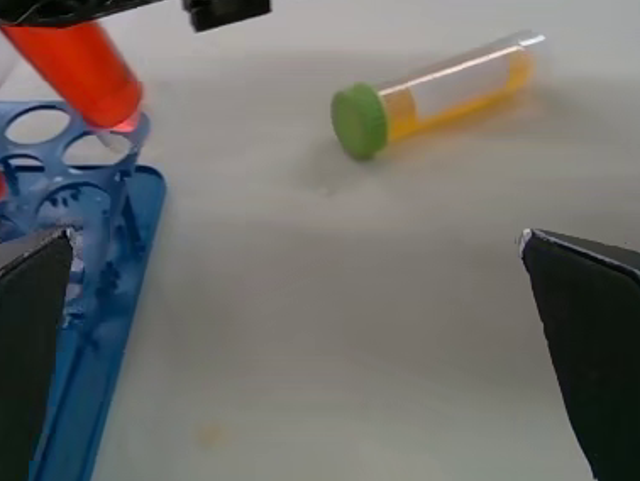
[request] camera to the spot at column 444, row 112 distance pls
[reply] 33.2cm.
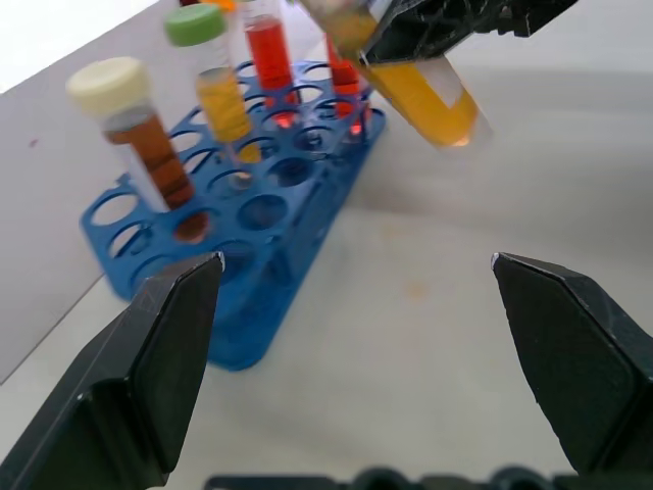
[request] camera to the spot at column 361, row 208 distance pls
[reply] 27.4cm.
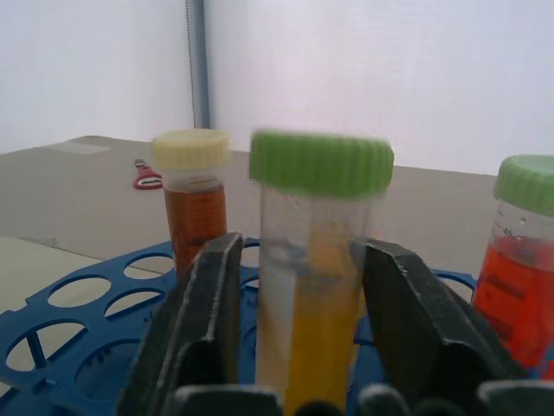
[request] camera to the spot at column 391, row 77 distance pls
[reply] 73.9cm.
